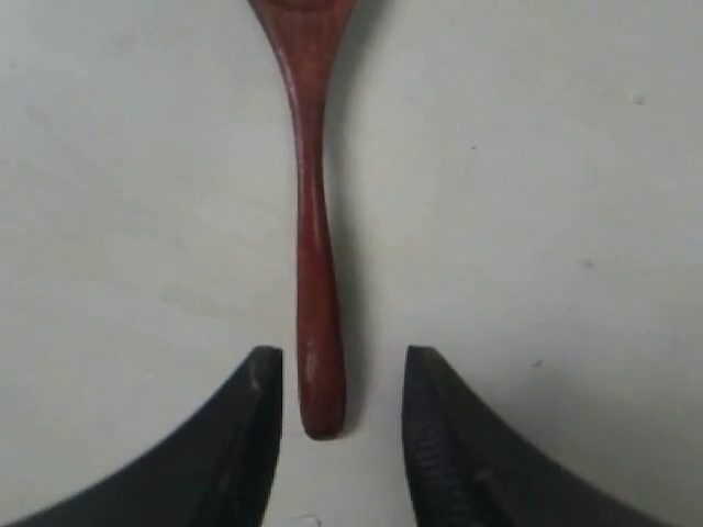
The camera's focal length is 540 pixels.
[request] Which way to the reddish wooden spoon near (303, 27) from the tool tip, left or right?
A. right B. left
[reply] B
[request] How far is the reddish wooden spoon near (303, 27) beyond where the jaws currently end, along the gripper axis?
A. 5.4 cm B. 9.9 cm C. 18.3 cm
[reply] A
